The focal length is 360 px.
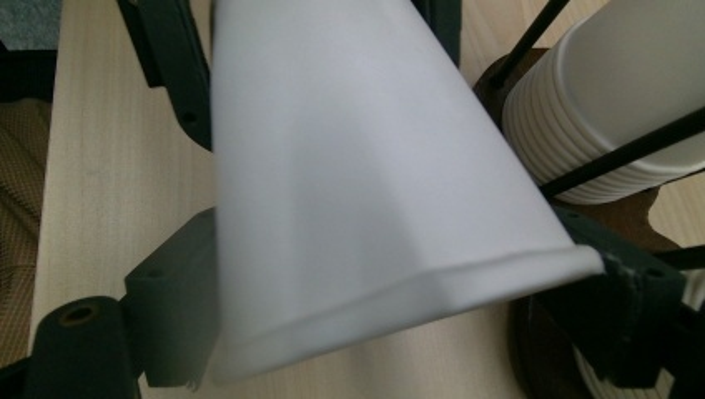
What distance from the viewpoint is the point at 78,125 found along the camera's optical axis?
165mm

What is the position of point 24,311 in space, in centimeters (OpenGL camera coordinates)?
(-18.0, -6.2, -19.8)

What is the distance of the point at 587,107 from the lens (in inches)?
5.24

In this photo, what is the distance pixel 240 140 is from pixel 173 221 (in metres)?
0.110

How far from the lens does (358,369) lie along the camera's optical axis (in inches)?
5.93

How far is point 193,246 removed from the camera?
2.73 inches

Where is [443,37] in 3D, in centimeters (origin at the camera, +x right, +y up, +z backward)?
(2.1, 3.8, -8.4)

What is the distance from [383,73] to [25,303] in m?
0.244

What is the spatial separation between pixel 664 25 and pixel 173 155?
18.8 cm

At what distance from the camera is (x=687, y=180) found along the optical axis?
20.2 cm

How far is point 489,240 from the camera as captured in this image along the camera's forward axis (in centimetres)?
5.7

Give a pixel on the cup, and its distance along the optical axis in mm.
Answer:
(366, 192), 58 mm

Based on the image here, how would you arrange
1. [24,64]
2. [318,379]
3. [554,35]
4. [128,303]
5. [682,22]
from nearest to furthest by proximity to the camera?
[128,303] → [682,22] → [318,379] → [554,35] → [24,64]

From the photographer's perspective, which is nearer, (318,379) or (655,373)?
(655,373)

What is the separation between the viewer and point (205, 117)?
0.075m

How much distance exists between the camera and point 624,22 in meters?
0.120

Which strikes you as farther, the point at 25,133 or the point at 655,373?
the point at 25,133

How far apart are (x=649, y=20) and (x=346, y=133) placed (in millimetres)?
115
